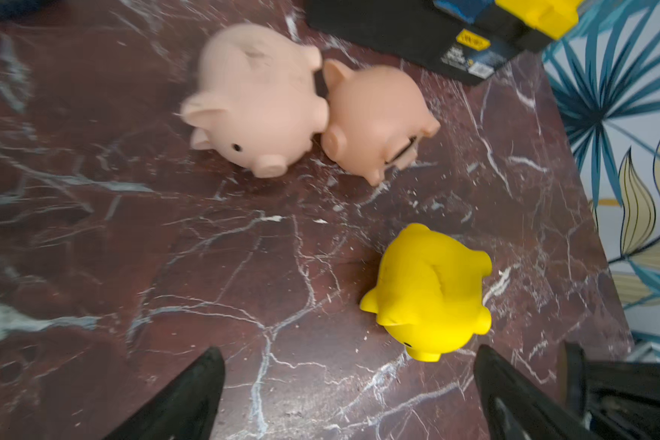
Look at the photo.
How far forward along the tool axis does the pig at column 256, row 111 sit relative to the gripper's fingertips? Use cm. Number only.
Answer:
14.0
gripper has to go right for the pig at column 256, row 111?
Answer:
nope
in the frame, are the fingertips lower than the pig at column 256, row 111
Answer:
yep
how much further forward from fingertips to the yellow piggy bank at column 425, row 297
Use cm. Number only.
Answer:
10.4
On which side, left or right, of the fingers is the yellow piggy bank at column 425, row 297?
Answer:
right
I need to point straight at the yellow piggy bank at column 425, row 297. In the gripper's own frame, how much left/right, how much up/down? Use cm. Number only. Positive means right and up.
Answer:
(6.8, -7.4)
